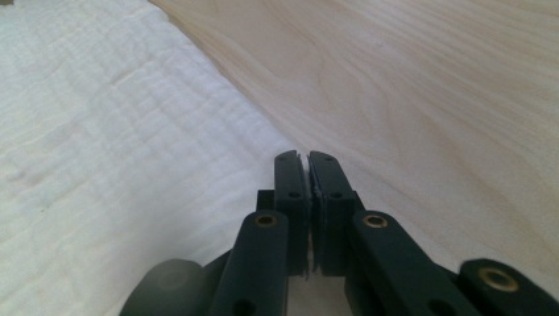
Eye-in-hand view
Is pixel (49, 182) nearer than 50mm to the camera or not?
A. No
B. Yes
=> A
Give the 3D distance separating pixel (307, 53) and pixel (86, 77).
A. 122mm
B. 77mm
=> A
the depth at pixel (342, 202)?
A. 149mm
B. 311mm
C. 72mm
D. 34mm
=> C
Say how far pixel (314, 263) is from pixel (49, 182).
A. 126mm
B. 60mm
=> A
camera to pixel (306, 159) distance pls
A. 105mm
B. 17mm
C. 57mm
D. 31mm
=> A
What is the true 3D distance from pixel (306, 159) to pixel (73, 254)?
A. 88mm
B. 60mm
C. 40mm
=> A
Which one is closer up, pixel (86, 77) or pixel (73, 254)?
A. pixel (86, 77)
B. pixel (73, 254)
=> B
